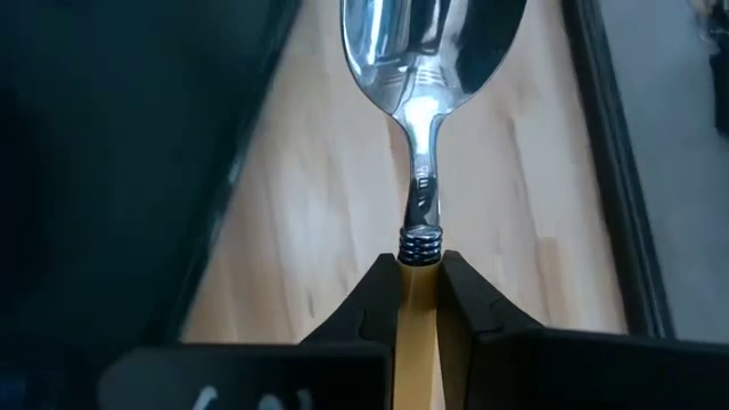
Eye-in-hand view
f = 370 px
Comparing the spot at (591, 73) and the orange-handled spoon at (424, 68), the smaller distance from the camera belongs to the orange-handled spoon at (424, 68).
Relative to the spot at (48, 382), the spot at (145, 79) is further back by 0.037 m.
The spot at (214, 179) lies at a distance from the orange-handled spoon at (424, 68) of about 0.191 m.
